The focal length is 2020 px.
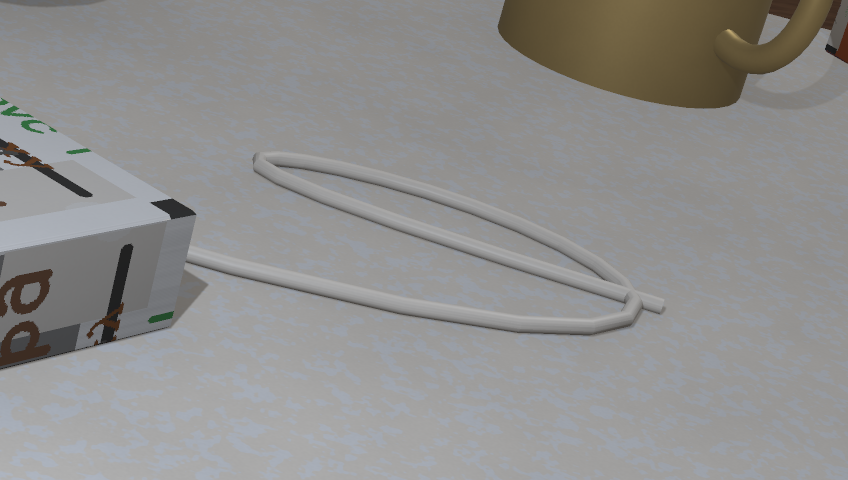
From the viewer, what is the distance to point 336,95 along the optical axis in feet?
1.988

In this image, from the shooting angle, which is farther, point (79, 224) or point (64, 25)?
point (64, 25)

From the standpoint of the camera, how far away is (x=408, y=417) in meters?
0.421

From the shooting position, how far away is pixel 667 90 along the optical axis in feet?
2.255

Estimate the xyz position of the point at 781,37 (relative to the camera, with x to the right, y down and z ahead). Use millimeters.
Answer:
(118, -67, 663)

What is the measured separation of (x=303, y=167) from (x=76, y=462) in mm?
182

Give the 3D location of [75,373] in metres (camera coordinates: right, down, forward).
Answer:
(-0.069, 0.027, 0.401)

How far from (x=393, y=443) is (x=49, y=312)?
74 mm

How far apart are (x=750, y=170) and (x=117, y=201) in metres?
0.286

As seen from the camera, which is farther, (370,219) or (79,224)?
(370,219)

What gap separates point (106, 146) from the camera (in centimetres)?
51.8

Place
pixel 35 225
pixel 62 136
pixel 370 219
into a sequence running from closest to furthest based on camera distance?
pixel 35 225, pixel 62 136, pixel 370 219

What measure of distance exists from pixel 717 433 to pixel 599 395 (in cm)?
2.8

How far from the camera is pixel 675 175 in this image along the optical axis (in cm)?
62.0

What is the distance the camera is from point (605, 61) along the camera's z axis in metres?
0.684

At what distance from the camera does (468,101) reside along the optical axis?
635mm

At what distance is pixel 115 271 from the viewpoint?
1.337 ft

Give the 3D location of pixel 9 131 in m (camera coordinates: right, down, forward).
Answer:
(-0.089, -0.023, 0.434)

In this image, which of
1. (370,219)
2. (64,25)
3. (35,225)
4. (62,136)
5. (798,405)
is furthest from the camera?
(64,25)

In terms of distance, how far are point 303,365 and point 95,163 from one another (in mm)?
62

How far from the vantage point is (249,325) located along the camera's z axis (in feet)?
1.450

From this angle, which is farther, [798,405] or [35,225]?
[798,405]
